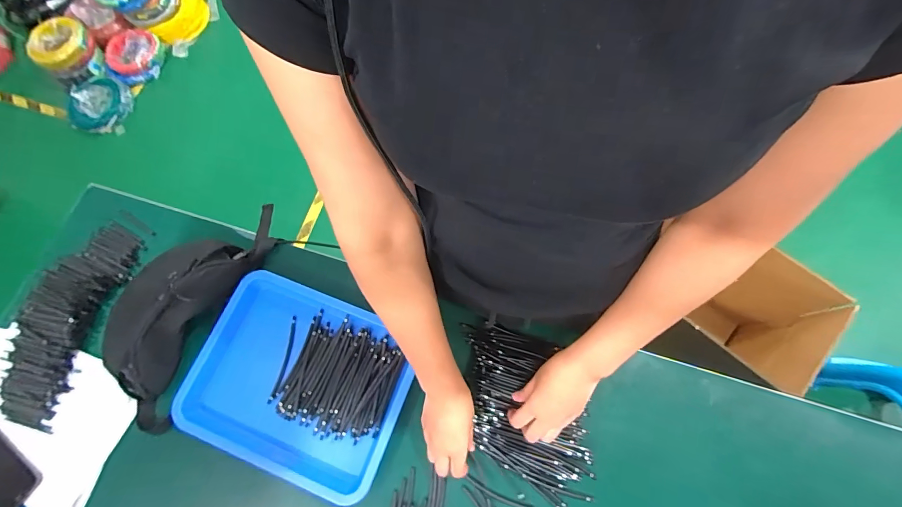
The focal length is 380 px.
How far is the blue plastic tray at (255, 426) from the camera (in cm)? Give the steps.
Edges: (204, 342), (392, 432)
Actual size: about 33.5 cm
Size in the image = sqrt((392 - 204)^2 + (432 - 342)^2) = 208 px
Depth = focal length * actual size / size in the image = 380 * 33.5 / 208 = 61.2 cm
